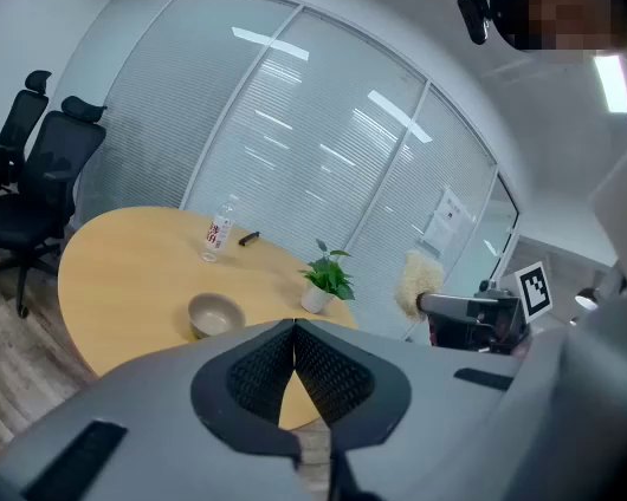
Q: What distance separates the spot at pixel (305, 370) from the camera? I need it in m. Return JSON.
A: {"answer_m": 0.100}
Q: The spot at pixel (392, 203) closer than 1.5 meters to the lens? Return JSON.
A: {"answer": true}
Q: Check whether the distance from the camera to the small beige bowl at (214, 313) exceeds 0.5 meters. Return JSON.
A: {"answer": false}
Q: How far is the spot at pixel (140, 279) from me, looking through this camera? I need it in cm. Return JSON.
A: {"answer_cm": 29.4}
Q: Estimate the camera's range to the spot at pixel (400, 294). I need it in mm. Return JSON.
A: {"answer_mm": 229}
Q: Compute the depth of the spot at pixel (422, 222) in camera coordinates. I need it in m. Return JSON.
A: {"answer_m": 1.278}
